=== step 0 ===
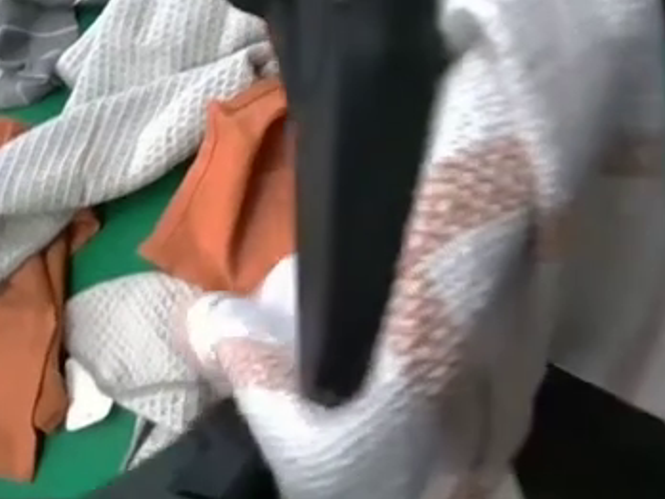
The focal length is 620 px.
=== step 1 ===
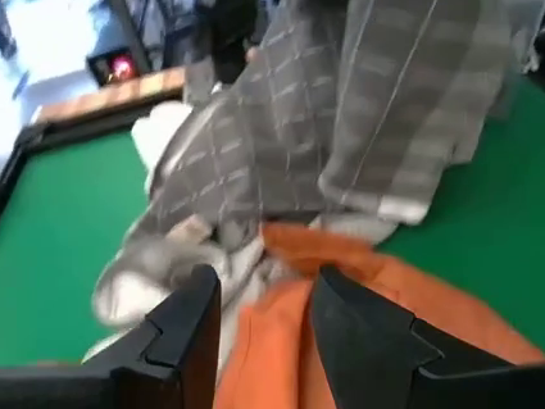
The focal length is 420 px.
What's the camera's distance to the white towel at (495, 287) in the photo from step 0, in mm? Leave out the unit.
62
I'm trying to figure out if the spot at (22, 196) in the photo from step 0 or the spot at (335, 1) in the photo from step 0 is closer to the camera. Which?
spot at (335, 1) in the photo from step 0
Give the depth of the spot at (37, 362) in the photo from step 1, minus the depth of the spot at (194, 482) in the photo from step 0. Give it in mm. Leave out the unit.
302
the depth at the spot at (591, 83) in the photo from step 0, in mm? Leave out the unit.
66
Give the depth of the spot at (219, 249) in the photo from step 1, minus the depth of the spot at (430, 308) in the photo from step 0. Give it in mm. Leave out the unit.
273
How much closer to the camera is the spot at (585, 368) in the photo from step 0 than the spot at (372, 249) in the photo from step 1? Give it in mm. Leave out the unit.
263
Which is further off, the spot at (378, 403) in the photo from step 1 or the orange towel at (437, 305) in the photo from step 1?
orange towel at (437, 305) in the photo from step 1
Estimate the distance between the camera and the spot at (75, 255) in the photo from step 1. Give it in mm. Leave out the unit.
460
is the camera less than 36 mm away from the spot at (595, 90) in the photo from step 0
No
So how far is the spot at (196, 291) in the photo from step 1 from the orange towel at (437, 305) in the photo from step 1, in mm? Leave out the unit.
254
